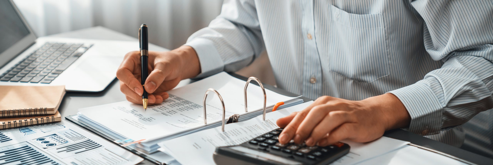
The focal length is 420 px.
> Could you tell me whether the black pen at (143, 60) would fit into a gap 0.91 in wide? (Y/N)
Y
> Measure how far the black pen at (143, 60) and the shirt cuff at (421, 108) are from each other. Tell me briefly.
Just about 16.8 in.
> The length of the black pen at (143, 60) is what? Tell me briefly.
It's 5.6 in long.
> I want to know how far the shirt cuff at (421, 108) is from the camera. Tell me briefly.
23.1 in from the camera.
> Give me the depth of the metal binder ring at (223, 107). Tell me briefly.
I'd say 20.9 in.
> Need to know how long the metal binder ring at (223, 107) is before moving on. Tell me briefly.
Roughly 2.3 in at its longest.
